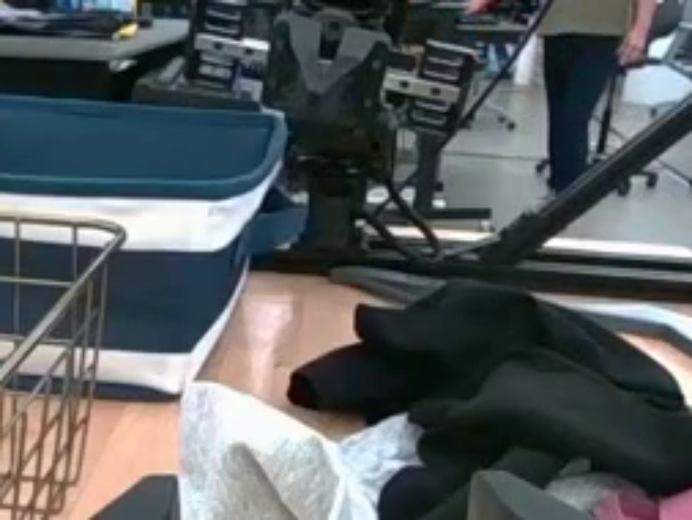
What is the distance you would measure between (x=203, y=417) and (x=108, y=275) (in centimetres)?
11.5

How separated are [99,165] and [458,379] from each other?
1.210 ft

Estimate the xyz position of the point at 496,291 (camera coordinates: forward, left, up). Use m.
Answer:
(0.481, -0.077, -0.018)

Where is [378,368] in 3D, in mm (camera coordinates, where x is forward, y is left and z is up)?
(490, -17, -60)

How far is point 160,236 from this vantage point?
447mm

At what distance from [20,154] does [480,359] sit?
42.7 centimetres

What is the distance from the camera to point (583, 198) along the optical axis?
740 mm

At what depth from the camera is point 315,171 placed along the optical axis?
73.9 centimetres

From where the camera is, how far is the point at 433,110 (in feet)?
1.927

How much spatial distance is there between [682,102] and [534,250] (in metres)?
0.154

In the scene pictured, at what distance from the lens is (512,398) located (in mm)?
399

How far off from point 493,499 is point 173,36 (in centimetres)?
127.8

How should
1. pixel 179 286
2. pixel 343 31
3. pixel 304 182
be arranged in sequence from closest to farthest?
pixel 179 286, pixel 343 31, pixel 304 182

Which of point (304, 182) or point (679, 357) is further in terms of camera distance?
point (304, 182)

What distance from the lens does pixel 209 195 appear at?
44.9 centimetres

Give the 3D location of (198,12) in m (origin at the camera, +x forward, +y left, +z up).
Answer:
(0.582, 0.097, 0.159)

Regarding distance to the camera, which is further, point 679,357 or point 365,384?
point 679,357

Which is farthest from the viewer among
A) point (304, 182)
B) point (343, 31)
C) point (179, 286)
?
point (304, 182)

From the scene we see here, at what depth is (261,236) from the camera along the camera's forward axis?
0.557 m

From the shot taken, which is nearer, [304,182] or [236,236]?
[236,236]

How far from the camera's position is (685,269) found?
79.3 cm

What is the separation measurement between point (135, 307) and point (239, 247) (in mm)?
72

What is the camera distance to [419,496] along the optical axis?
36.3 centimetres
